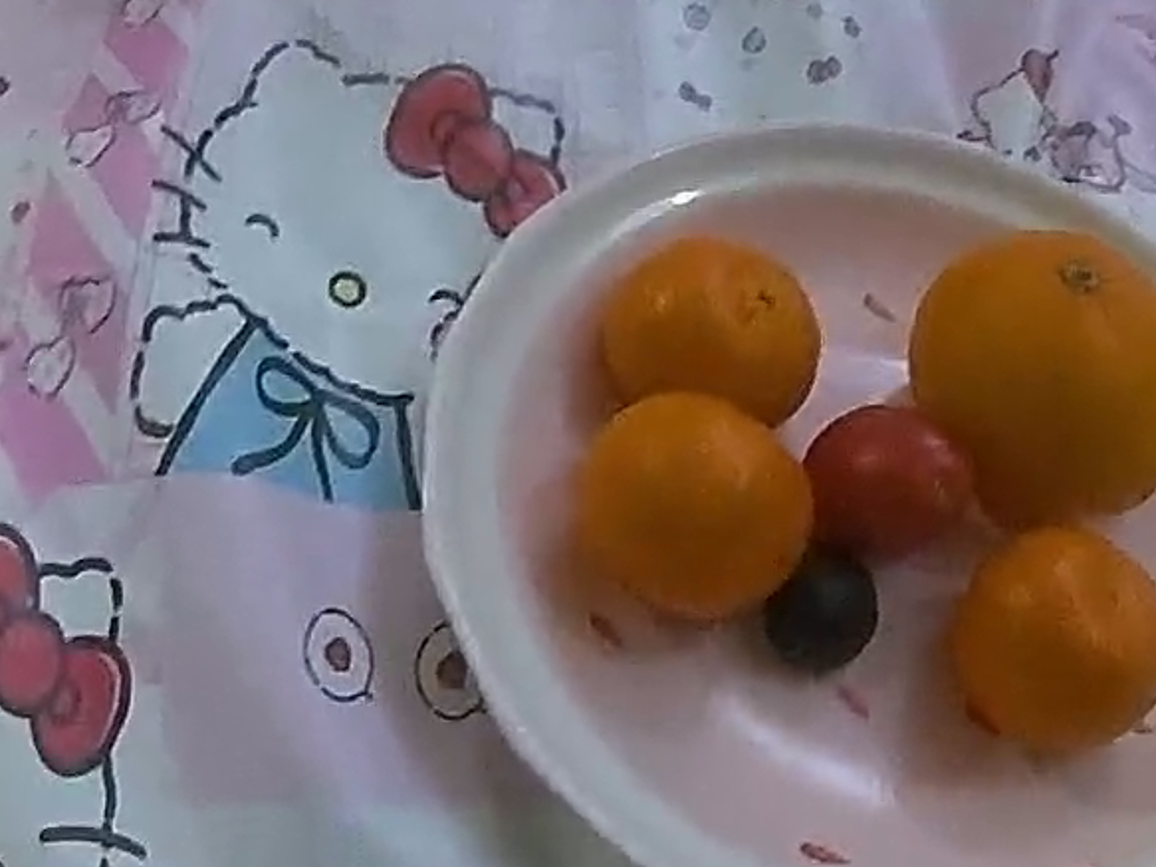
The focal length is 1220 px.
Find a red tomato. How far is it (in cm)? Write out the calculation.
Location: (887, 483)
Opposite edges: (874, 405), (905, 555)
Size in pixels = sqrt((905 - 874)**2 + (555 - 405)**2) = 153 px
Actual size ~ 3.0 cm
Distance from the camera = focal length * actual size / size in pixels = 1220 * 3.0 / 153 = 23.9 cm
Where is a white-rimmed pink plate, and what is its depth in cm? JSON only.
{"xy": [843, 824], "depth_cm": 22.1}
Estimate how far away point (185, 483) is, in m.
0.211
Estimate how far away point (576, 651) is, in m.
0.222
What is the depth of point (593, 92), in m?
0.286
